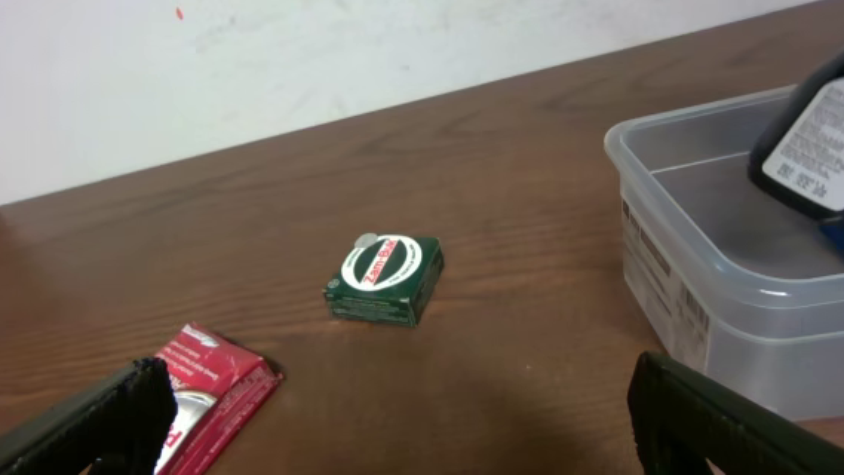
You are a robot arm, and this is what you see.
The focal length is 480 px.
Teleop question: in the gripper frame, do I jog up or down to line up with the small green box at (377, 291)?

down

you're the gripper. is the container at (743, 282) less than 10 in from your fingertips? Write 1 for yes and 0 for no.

1

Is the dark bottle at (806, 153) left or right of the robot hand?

right

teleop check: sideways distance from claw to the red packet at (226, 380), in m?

left: 0.090

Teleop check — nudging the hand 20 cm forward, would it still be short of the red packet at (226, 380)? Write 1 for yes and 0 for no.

0

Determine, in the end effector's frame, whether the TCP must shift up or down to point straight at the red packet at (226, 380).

down

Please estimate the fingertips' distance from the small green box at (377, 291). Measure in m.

0.214

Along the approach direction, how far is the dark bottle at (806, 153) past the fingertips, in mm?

120

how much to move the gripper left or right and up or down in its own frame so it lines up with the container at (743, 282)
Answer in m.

right: 0.128, then down: 0.027

